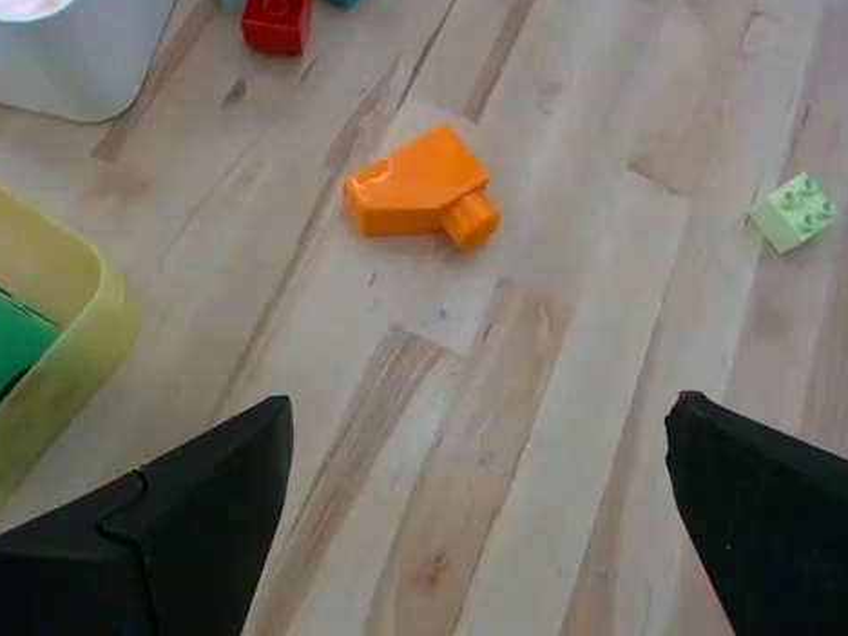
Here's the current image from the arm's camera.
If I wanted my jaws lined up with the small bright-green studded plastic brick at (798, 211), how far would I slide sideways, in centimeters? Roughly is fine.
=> right: 20
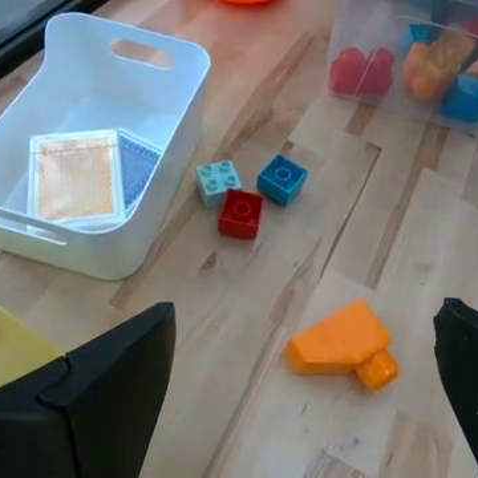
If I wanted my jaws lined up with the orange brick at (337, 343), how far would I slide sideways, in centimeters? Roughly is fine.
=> right: 4
